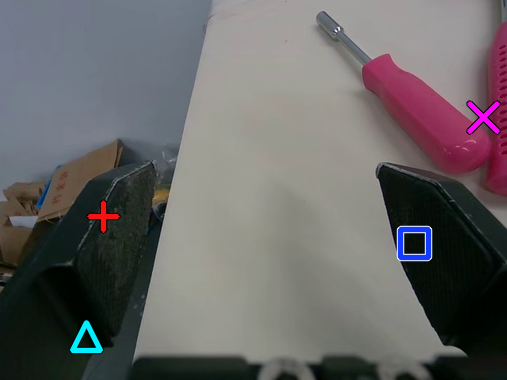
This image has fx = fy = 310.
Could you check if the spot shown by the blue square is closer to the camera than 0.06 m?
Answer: no
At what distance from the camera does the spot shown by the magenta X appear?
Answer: about 0.155 m
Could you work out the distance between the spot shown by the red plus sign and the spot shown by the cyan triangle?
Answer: about 0.026 m
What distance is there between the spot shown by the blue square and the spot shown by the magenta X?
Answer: about 0.120 m
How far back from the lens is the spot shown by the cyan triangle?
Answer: about 0.063 m
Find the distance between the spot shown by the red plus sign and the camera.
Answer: about 0.062 m
